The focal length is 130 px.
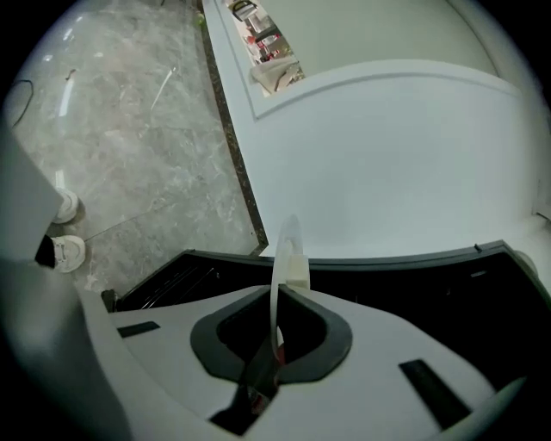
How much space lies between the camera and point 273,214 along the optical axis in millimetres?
908

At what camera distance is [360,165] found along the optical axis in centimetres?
56.1

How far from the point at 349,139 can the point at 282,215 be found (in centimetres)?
59.9

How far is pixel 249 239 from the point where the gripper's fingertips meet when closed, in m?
0.906

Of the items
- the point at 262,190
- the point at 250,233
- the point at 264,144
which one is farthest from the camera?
the point at 250,233

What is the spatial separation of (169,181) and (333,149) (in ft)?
2.755

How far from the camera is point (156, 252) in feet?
1.453

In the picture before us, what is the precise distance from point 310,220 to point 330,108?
63.9cm

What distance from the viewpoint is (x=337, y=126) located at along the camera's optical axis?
535mm

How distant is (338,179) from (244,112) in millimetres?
750

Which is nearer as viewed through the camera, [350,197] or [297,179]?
[350,197]

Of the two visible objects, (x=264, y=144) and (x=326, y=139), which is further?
(x=264, y=144)

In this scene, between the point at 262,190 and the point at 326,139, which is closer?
the point at 326,139

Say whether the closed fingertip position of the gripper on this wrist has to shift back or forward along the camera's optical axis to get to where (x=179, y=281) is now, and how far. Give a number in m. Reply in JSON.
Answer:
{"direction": "forward", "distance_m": 0.283}

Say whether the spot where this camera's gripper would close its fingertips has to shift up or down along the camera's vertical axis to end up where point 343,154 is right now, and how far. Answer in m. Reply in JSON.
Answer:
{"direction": "up", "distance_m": 0.397}

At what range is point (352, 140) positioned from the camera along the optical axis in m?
0.532

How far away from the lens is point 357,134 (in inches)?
20.02

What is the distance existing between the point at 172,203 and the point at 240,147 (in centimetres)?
58.0

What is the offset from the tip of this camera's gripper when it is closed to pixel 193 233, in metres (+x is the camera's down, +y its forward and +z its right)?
(0.011, 0.505, -0.421)

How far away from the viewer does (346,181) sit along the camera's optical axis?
0.621 meters

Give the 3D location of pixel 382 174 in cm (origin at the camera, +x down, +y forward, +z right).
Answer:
(-23.7, 52.2, 53.9)

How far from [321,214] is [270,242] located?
46.2 cm

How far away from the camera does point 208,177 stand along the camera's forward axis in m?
0.714

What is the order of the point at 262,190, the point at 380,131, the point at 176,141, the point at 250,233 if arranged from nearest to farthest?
1. the point at 380,131
2. the point at 176,141
3. the point at 262,190
4. the point at 250,233

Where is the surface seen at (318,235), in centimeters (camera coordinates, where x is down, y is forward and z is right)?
(9.1, 80.9, 28.1)

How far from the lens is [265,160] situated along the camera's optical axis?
2.565 feet

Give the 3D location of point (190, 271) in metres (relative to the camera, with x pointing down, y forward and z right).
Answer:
(0.194, 0.432, -0.327)
